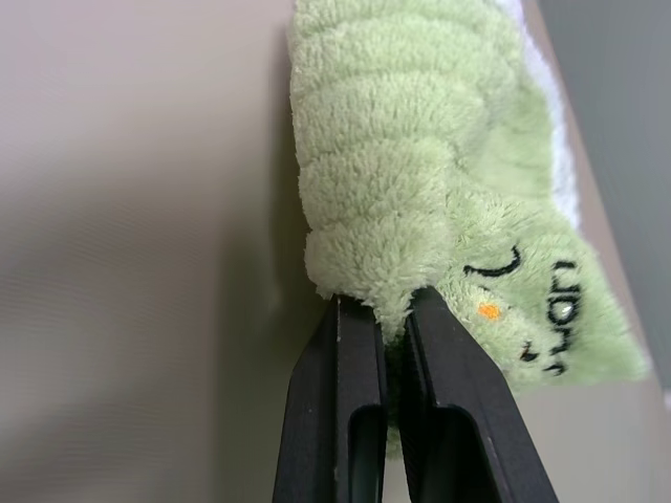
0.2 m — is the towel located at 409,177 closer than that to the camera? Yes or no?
yes
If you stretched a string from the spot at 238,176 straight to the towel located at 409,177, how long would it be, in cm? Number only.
4.5
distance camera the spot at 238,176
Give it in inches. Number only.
4.0
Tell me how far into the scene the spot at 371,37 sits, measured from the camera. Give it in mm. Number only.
87
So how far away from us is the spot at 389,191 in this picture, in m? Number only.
0.077
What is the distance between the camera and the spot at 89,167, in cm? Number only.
8.0
